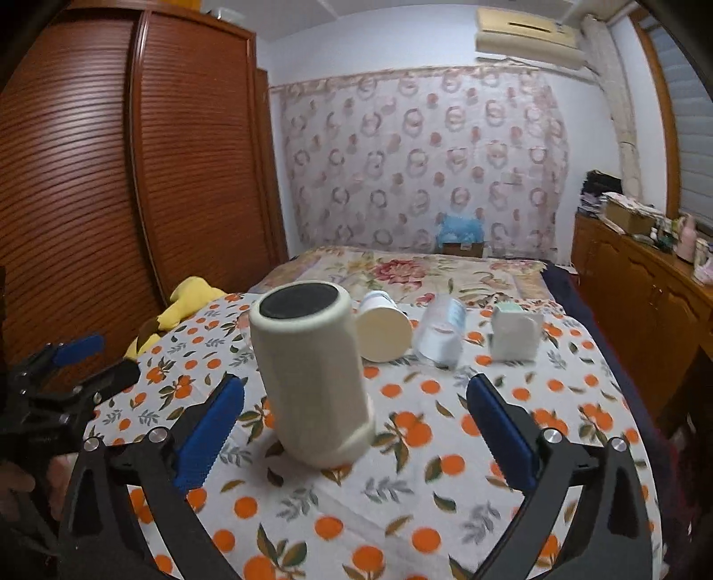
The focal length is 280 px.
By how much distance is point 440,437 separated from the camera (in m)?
0.213

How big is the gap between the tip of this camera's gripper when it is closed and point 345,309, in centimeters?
4.8

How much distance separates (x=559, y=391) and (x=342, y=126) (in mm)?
2252

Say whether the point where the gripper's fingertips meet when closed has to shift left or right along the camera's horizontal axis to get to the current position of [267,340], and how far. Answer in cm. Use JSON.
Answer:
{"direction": "left", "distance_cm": 5.2}

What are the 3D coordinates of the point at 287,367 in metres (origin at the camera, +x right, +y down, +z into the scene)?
(-0.040, 0.040, 0.157)

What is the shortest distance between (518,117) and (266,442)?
7.531 ft

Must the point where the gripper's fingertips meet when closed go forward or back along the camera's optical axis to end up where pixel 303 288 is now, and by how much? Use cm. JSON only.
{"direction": "forward", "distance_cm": 6.0}

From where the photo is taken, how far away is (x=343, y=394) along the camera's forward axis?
0.176 metres

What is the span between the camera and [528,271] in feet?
3.872

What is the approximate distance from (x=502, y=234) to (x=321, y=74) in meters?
1.987

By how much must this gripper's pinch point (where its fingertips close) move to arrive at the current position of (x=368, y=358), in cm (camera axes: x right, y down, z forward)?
(1.5, 3.0, 18.7)

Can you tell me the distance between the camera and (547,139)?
1392 millimetres

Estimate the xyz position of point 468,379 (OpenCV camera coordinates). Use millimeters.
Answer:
(124, 86, 273)

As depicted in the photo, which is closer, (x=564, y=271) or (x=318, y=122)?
(x=564, y=271)

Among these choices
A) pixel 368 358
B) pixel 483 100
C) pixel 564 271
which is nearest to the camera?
pixel 368 358

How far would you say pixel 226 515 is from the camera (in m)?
0.149

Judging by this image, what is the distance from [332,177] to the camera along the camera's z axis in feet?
6.916

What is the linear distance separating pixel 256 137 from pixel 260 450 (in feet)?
4.681

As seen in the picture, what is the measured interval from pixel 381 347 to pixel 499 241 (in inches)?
78.09

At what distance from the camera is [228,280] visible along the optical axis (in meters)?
1.146

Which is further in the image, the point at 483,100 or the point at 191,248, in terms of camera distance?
the point at 483,100

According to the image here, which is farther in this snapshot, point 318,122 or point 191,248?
point 318,122

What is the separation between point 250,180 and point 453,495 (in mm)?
1420

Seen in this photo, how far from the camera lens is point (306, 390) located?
0.539 feet

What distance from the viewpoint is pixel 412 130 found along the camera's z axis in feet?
5.775

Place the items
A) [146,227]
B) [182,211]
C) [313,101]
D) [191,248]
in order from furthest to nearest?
1. [313,101]
2. [191,248]
3. [182,211]
4. [146,227]

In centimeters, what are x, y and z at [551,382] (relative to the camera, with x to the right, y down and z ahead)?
(22.2, 9.2, 24.2)
